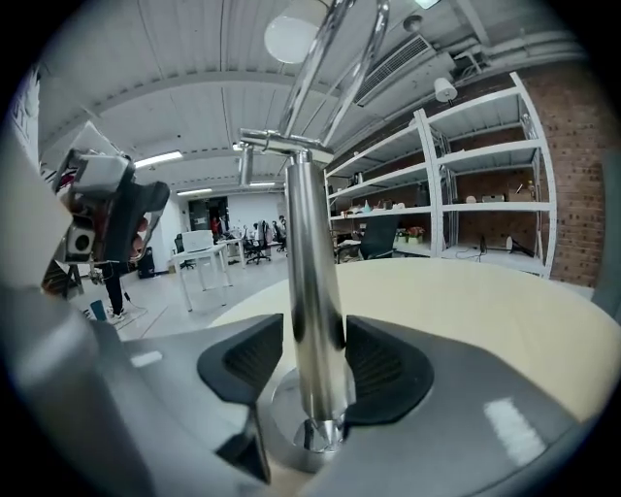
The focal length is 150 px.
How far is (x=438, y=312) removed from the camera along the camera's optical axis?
0.778 feet

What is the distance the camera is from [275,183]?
420.1 centimetres

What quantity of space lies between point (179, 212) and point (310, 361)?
629.6 centimetres

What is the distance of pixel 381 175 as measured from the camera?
84.39 inches

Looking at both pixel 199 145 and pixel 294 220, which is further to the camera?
pixel 199 145

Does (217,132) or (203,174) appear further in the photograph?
(203,174)

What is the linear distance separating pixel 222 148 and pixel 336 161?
2.597 m

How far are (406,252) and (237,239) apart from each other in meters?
3.296

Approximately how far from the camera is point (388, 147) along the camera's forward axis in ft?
4.792

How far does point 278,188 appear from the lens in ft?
14.685

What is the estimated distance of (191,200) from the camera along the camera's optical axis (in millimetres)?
4270

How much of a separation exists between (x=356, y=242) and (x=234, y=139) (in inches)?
117.96

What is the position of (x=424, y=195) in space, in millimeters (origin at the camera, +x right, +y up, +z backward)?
(1042, 464, -1150)

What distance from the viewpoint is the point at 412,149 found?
1476 mm

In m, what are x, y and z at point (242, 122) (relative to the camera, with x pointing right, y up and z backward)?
(-1.207, 2.062, -1.906)

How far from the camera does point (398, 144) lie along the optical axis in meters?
1.371

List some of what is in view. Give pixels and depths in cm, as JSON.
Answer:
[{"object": "upright post", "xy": [312, 282], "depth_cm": 8.1}]

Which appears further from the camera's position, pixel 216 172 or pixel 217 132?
pixel 216 172
